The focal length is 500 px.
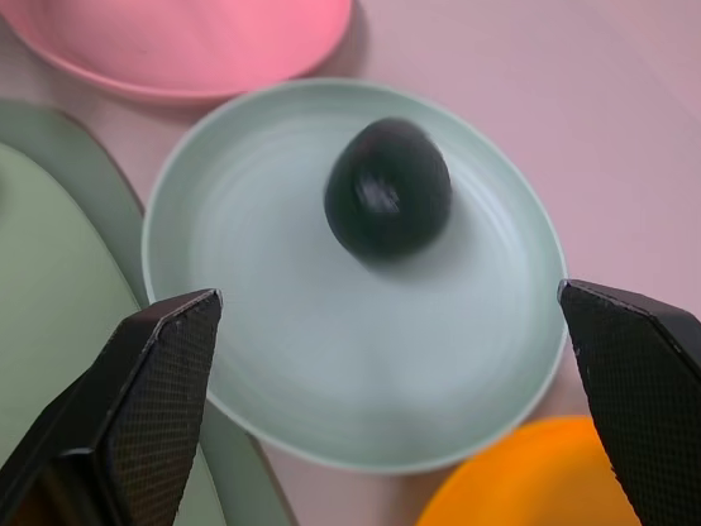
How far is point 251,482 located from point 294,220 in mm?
118

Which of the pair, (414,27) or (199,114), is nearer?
(199,114)

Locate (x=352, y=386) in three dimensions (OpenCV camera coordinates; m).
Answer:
(0.001, 0.051, 0.207)

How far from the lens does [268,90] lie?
0.824ft

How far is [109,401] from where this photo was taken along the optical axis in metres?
0.060

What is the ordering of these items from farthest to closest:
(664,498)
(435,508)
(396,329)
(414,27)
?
(414,27) → (396,329) → (435,508) → (664,498)

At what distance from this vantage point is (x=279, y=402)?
7.55 inches

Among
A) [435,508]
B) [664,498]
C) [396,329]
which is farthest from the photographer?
[396,329]

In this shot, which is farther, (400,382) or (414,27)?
(414,27)

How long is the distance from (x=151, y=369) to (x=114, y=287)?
15.3 cm

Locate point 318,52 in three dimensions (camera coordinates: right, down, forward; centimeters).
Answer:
(-1.8, -11.8, 28.2)

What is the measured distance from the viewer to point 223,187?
9.27 inches

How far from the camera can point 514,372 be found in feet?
0.715

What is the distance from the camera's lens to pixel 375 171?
0.217 meters

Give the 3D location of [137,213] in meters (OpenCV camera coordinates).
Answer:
(-0.095, -0.022, 0.222)

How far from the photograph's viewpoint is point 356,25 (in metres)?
0.323

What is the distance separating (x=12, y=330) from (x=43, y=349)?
0.047 ft

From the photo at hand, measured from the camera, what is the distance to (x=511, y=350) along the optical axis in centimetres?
22.7

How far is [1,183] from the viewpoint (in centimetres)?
21.1

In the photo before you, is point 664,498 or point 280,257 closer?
point 664,498

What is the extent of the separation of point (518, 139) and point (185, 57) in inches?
7.92

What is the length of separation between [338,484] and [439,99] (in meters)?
0.229

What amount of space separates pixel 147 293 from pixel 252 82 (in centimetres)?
13.6
